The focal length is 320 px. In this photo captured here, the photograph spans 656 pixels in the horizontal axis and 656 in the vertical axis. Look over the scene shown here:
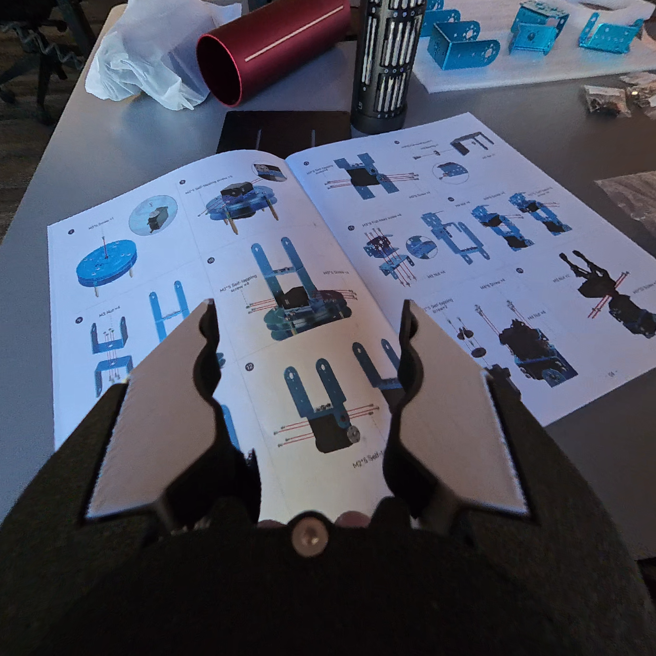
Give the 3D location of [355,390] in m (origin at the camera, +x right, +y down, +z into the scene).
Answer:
(0.015, 0.034, 0.173)

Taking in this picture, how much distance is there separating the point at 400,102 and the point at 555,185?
0.524ft

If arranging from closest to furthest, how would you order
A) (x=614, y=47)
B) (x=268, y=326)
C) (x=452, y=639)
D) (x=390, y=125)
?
(x=452, y=639), (x=268, y=326), (x=390, y=125), (x=614, y=47)

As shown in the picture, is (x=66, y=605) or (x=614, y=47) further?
(x=614, y=47)

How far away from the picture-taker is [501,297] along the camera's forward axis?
22.7 centimetres

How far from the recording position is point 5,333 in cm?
20.2

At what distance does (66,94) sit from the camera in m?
1.73

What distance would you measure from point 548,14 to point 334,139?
1.135 ft

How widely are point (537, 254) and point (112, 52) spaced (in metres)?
0.41

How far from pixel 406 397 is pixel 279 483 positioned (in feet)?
0.30

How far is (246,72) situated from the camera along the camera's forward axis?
0.31 meters

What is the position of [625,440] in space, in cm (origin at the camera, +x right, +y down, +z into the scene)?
(16.3, 6.2, 18.3)

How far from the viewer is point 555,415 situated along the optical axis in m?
0.19

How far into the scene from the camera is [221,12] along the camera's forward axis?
1.246ft

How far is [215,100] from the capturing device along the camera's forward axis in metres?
0.35

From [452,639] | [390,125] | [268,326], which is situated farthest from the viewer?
[390,125]

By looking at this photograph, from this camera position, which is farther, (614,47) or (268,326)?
(614,47)

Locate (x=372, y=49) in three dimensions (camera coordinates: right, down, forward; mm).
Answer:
(37, -234, 272)

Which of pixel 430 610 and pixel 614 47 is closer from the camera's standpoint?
pixel 430 610

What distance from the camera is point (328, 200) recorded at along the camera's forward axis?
26.9cm

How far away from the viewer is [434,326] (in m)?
0.11

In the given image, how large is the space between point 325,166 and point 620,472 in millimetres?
295
